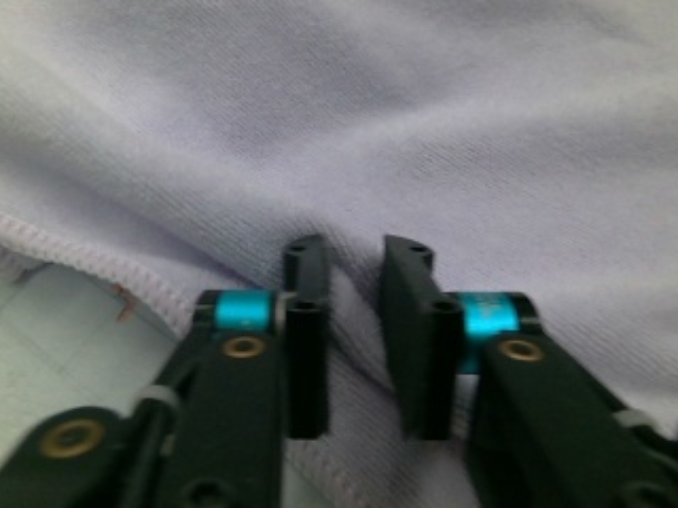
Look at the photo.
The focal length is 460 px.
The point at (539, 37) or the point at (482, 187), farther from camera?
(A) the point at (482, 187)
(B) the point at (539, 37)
B
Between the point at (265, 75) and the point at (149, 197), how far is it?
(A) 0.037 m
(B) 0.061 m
B
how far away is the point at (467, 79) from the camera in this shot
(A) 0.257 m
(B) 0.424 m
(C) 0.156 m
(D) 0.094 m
C
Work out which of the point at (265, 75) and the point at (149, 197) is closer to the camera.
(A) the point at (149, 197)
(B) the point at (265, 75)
A
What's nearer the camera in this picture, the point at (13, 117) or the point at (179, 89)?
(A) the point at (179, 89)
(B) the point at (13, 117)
B
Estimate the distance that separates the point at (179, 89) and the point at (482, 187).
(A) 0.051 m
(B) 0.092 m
B
